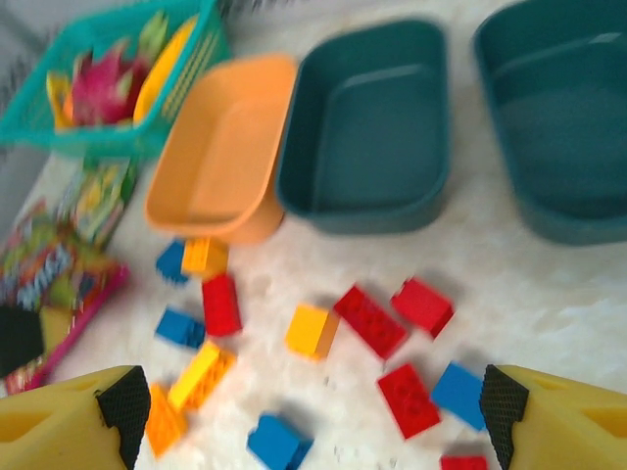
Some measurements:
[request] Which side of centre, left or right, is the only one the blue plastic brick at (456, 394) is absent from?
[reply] left
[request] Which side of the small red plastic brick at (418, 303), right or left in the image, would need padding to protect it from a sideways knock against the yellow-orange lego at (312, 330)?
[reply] left
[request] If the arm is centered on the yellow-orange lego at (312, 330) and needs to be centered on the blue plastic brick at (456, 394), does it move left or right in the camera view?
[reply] right
